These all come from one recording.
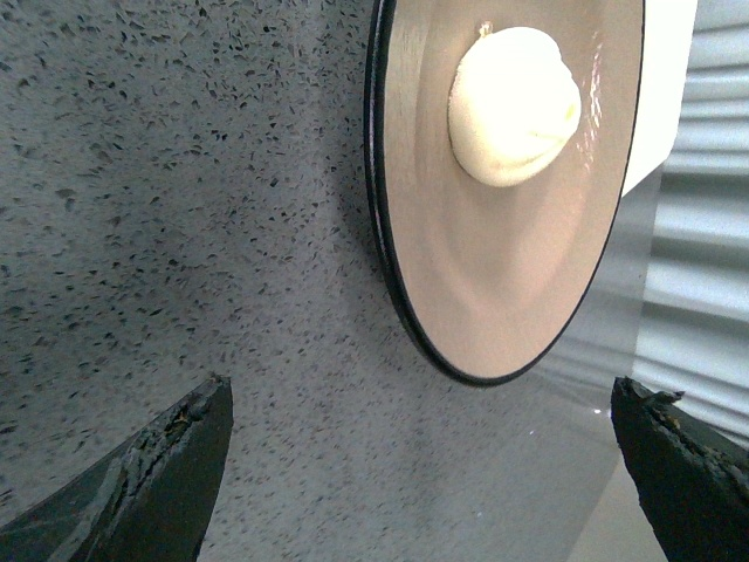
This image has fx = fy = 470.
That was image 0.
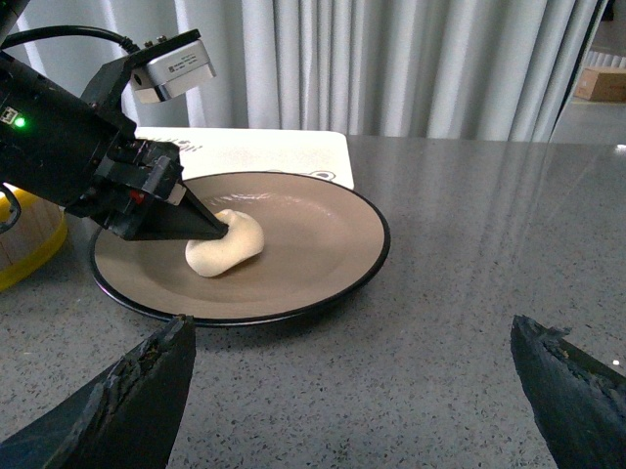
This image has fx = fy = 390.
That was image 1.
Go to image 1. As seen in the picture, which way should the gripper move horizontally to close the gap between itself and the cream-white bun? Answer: Left.
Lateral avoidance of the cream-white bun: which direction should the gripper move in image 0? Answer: Left.
